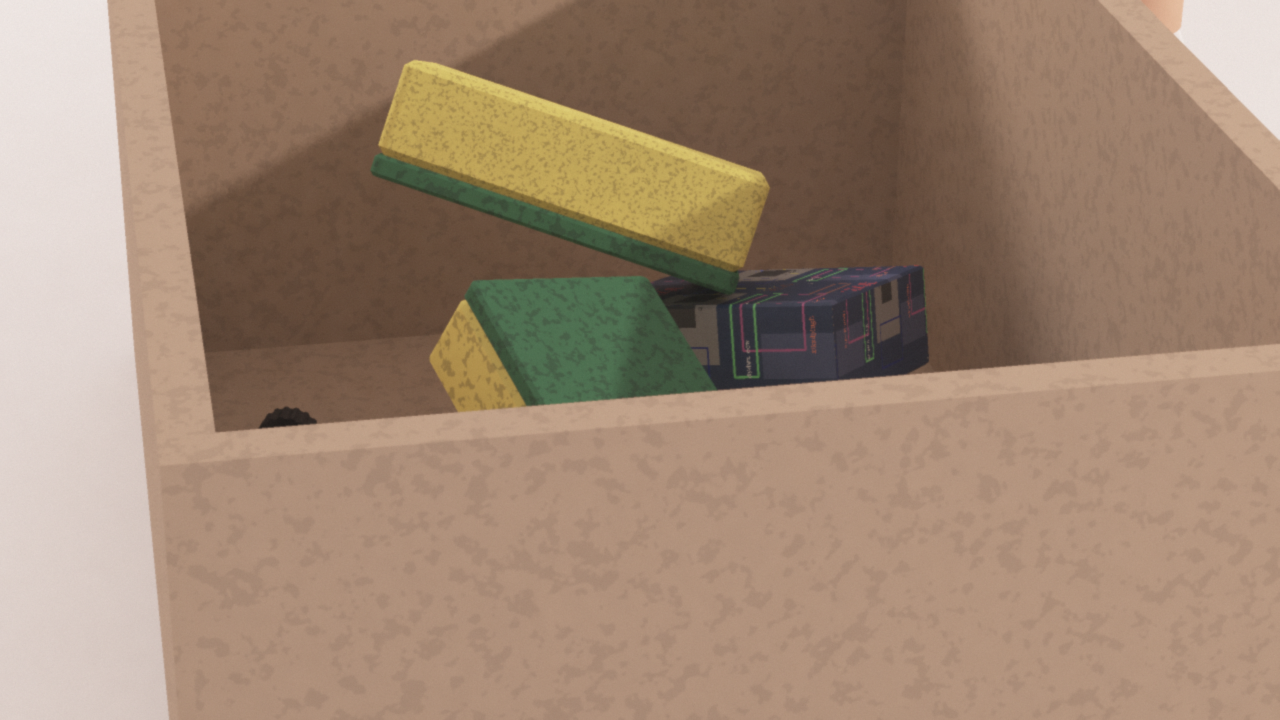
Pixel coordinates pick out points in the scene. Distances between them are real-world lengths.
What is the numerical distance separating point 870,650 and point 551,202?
0.708 ft

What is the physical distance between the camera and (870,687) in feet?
1.903

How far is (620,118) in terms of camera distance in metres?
0.919

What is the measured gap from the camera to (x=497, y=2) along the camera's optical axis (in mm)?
893

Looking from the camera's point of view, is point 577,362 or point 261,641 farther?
point 577,362

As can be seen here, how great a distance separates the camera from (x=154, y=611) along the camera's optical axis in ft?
2.616

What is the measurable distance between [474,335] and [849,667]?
167 mm

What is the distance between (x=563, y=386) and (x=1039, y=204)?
178 millimetres

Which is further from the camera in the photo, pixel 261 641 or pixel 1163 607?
pixel 1163 607

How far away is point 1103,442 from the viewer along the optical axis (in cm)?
56.4

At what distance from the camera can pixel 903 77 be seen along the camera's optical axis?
931 mm

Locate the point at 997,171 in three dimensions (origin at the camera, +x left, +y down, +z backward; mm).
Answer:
(-104, -55, -841)

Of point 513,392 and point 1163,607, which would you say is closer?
point 1163,607

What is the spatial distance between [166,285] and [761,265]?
1.267 ft

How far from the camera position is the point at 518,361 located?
2.276 ft

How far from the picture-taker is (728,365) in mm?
762

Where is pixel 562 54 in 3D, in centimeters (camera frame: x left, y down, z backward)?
(2.4, -9.5, -90.5)
